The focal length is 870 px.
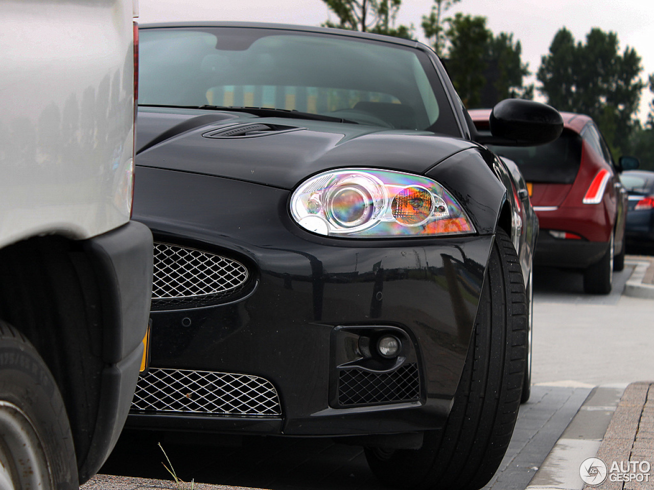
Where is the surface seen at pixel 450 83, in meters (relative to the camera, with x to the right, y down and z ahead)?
(0.55, -0.72, 3.88)

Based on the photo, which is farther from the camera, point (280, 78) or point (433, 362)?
point (280, 78)

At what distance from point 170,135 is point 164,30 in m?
1.61

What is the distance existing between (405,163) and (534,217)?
2.12 metres

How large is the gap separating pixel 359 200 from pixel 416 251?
0.72ft

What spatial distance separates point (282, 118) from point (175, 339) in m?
1.12

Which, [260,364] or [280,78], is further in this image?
[280,78]

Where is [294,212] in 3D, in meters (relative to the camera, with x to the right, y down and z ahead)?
(-0.09, -0.09, 2.38)

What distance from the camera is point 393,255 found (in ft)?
7.68

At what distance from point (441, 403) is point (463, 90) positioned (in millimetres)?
23209

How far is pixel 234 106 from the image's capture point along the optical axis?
3416mm

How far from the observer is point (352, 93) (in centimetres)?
365

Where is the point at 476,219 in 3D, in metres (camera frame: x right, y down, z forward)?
(0.44, -0.07, 2.53)

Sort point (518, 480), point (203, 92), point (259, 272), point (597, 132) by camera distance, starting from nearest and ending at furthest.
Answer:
point (259, 272), point (518, 480), point (203, 92), point (597, 132)

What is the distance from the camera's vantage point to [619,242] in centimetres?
1026

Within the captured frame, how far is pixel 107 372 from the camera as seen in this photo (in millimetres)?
1596

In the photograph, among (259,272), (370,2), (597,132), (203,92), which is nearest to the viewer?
(259,272)

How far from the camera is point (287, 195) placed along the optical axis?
240cm

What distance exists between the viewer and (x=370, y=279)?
2.31 m

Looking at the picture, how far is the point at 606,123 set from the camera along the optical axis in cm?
7669

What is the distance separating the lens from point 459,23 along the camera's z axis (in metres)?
23.4

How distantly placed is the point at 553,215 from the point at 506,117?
4.93m
